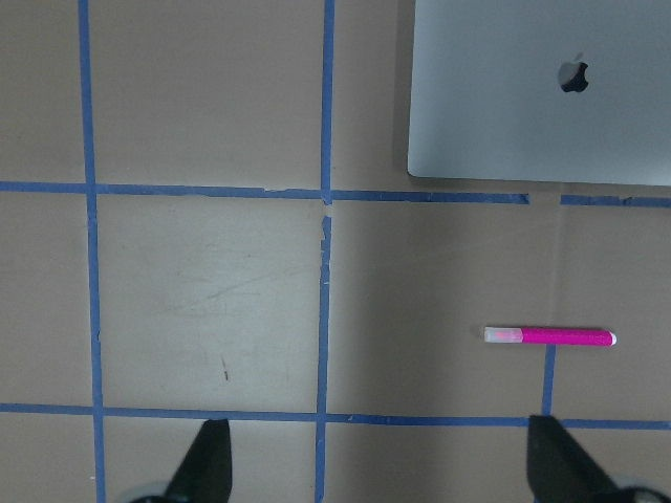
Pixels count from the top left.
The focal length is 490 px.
How far away does point (569, 23) sit from the point where this was shot (cm)? Answer: 46.5 centimeters
How far off is the pen @ (547, 337) from point (523, 84) (cm)? Answer: 25.7 centimeters
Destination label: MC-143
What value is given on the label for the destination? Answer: MC-143
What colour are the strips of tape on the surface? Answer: Blue
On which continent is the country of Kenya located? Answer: Kenya is located on the continent of Africa.
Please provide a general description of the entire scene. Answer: The photo looks down on a flat, brownish-grey surface divided into a grid by strips of blue tape. A closed silver laptop lies at the upper right, and a bright pink pen-shaped object with a pale end rests below it. Two dark gripper fingers are visible at the bottom edge.
How much distance separates the camera from the pen @ (547, 337) (cm)? Answer: 50.4 centimeters
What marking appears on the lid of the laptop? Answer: An apple-shaped logo
